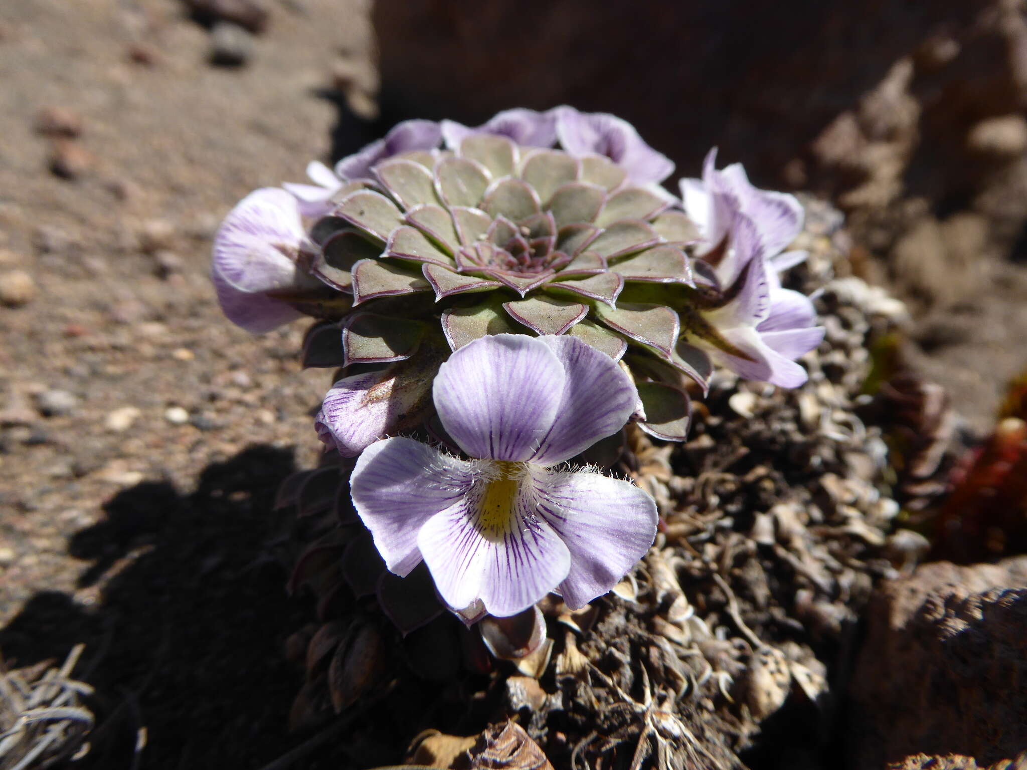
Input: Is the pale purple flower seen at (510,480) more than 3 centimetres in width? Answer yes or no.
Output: No.
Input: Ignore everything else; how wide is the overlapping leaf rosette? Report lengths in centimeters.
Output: Around 4.3 centimetres.
